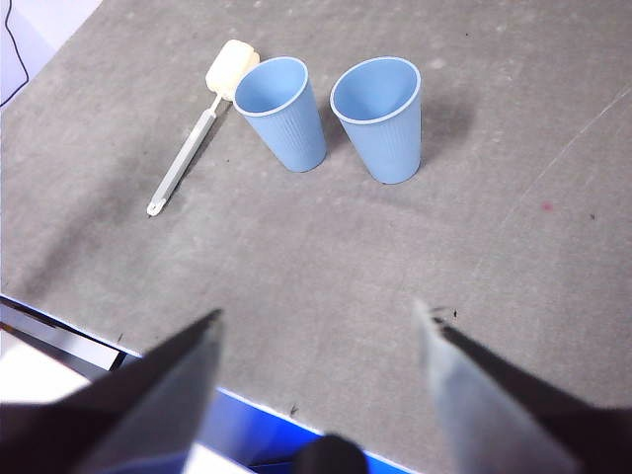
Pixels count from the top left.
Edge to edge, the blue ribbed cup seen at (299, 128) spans 6.9 cm.
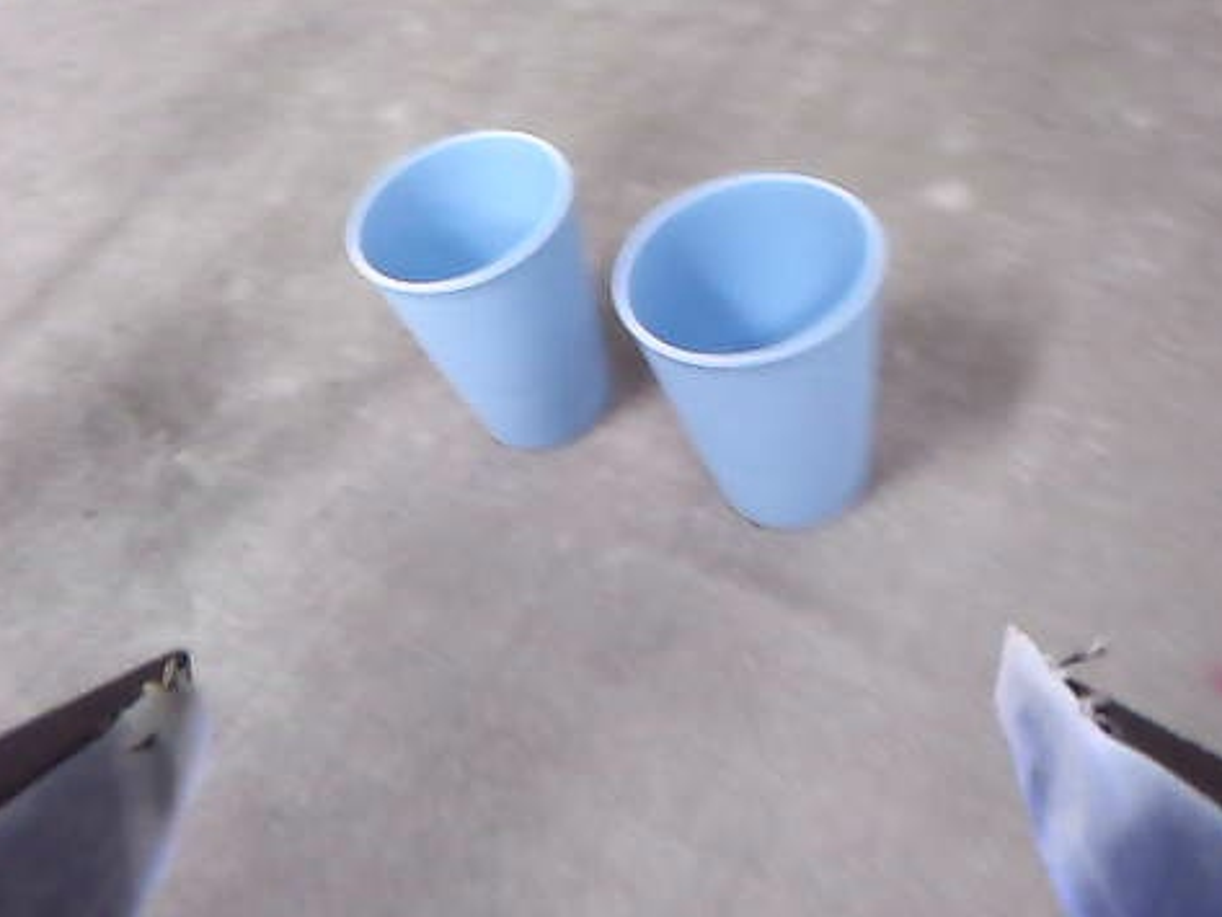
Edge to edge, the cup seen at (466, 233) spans 7.1 cm.
